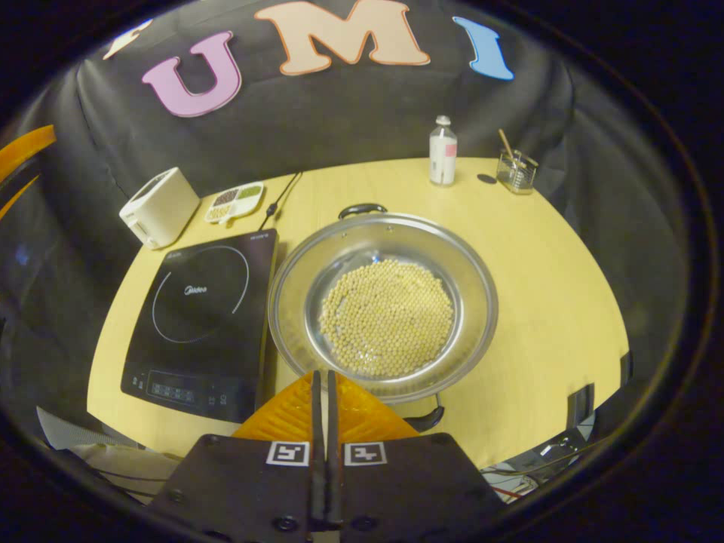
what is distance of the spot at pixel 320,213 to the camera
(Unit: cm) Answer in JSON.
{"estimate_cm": 51.4}
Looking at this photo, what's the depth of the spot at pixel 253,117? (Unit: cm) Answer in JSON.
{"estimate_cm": 46.2}
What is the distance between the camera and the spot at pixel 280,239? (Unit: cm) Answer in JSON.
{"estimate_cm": 47.4}
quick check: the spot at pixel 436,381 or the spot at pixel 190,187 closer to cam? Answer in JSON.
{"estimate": "spot at pixel 436,381"}
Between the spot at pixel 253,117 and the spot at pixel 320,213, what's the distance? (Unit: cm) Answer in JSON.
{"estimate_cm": 36.4}
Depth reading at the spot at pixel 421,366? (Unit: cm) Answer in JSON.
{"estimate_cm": 27.5}
